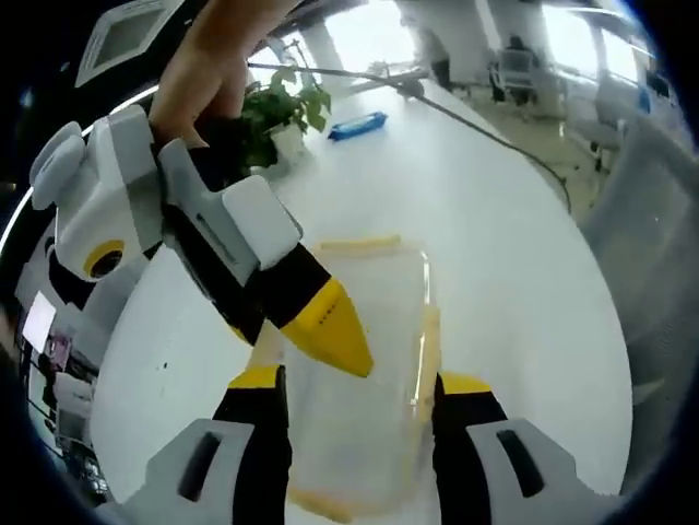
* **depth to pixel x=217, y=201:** 6.5 cm
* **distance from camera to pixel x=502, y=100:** 221.3 cm
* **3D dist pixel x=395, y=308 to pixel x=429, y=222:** 12.0 cm
